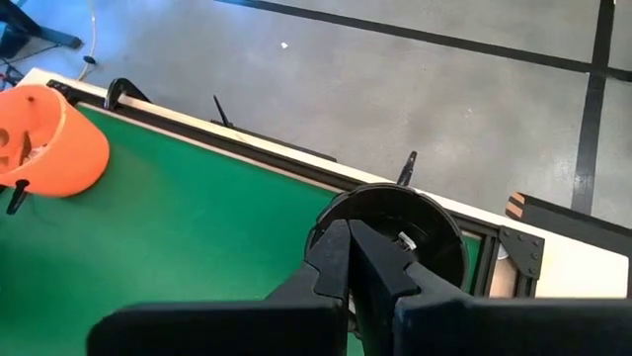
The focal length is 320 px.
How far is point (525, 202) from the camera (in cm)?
132.5
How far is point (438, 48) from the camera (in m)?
1.74
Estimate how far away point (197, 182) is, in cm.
57.4
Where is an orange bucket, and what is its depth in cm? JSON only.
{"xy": [53, 144], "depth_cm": 47.6}
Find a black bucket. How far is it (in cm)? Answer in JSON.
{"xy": [405, 216], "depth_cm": 43.8}
